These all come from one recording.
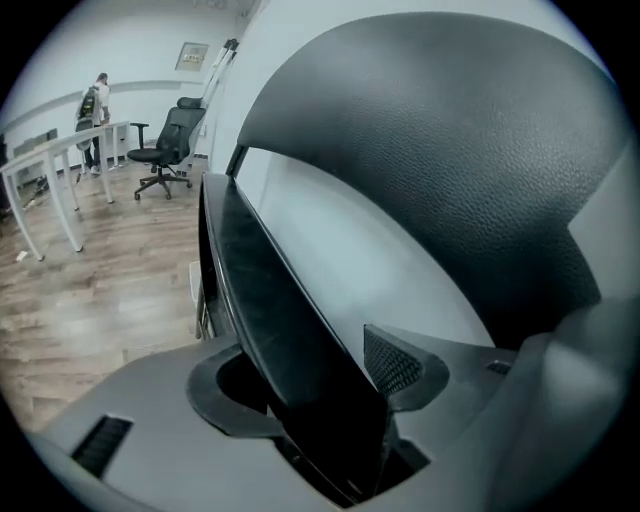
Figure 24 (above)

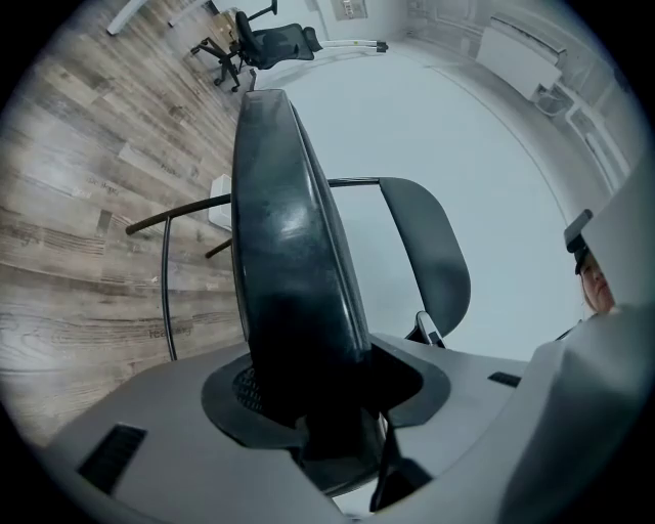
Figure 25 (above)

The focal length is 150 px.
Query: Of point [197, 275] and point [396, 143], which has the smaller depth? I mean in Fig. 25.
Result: point [197, 275]
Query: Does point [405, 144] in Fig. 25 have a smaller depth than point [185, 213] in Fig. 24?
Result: yes
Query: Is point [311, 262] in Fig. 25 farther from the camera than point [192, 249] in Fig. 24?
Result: no
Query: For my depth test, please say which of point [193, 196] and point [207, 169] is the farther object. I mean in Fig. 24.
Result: point [207, 169]
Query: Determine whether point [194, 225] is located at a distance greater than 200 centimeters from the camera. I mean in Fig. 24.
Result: no
